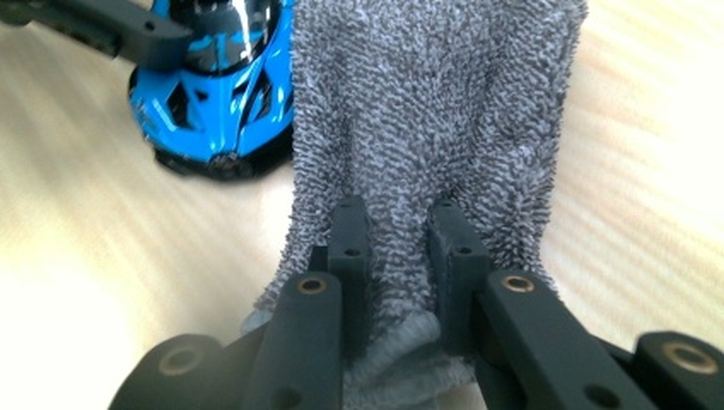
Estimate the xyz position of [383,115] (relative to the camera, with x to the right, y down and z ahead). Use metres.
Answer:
(0.006, -0.023, 0.096)

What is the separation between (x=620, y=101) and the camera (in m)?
0.139

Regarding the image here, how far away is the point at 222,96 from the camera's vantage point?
0.429 ft

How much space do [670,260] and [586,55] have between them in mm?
86

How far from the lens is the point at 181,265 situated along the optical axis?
0.130 m

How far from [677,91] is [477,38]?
0.096 meters

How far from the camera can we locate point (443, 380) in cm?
8.7

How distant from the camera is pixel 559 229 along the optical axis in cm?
12.2

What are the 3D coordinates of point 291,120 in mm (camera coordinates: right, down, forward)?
(-25, -29, 130)

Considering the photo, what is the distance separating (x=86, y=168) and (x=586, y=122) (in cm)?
19.8

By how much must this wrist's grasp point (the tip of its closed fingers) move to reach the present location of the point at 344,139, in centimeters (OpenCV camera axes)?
(-1.3, -2.4, -1.2)

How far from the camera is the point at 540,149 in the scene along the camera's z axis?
0.094 m

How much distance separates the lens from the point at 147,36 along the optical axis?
110mm

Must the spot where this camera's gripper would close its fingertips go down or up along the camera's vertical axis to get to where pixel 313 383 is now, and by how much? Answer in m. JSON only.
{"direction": "down", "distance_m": 0.016}

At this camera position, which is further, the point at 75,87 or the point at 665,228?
the point at 75,87

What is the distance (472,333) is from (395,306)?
0.017m

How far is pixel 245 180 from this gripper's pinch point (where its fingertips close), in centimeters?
6.2

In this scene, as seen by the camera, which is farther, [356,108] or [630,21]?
[630,21]

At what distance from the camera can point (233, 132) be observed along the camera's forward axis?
12.9cm

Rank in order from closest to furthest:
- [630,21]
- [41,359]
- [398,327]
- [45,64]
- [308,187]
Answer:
[398,327] → [308,187] → [41,359] → [630,21] → [45,64]

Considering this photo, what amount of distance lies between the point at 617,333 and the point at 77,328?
0.172m

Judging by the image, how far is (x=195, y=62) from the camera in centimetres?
13.5

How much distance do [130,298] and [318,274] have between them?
0.093m

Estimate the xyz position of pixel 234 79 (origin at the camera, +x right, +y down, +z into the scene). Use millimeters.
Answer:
(-45, -45, 132)

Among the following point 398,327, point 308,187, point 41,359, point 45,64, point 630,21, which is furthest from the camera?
point 45,64

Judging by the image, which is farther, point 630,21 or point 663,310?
point 630,21

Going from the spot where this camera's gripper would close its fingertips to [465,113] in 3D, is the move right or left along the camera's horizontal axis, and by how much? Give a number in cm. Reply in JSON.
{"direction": "right", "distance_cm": 1.8}
